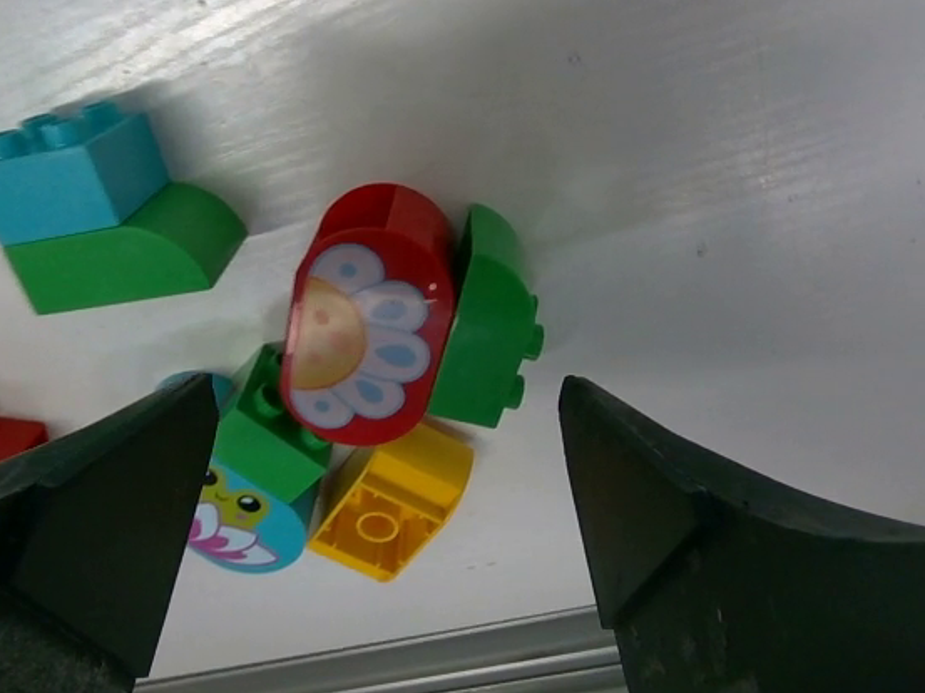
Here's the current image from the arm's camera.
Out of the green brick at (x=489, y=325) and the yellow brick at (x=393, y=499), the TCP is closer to the green brick.
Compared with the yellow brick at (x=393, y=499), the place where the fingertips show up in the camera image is higher.
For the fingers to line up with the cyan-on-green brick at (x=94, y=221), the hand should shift 3 in left.
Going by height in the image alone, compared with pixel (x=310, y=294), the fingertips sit lower.
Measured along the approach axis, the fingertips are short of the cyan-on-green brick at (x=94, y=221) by 1 in.
